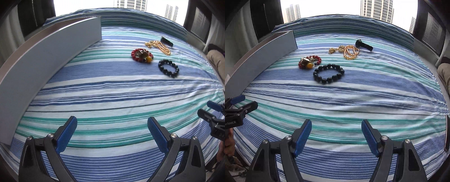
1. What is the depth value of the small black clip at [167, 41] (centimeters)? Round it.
28
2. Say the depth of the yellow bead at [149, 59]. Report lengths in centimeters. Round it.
21
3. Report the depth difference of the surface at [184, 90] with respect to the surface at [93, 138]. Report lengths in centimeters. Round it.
5
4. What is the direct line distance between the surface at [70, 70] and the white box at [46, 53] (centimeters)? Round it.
8
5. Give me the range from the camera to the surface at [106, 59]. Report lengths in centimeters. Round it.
21
